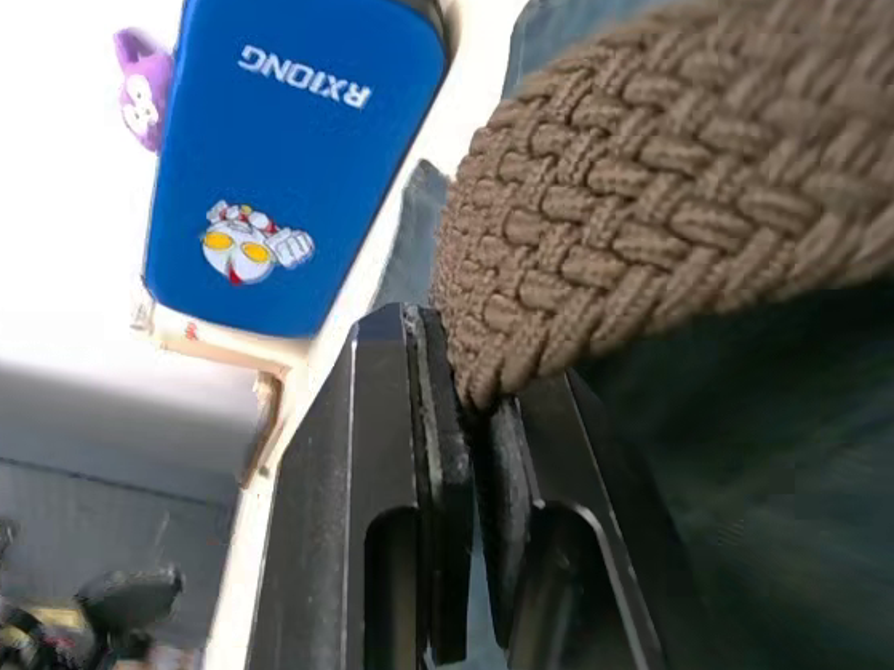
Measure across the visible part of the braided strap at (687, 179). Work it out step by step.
Actual size: about 3.0 cm
Opposite edges: (637, 22), (729, 311)
Size in pixels = sqrt((729 - 637)^2 + (311 - 22)^2) = 303 px
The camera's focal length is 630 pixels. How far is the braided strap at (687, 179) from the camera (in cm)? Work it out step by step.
Distance from the camera = focal length * actual size / size in pixels = 630 * 3.0 / 303 = 6.2 cm
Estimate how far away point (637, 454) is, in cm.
6.4
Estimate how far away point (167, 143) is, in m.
0.543
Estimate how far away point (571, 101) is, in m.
0.064
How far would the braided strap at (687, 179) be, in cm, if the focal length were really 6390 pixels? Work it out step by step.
Distance from the camera = focal length * actual size / size in pixels = 6390 * 3.0 / 303 = 63.3 cm
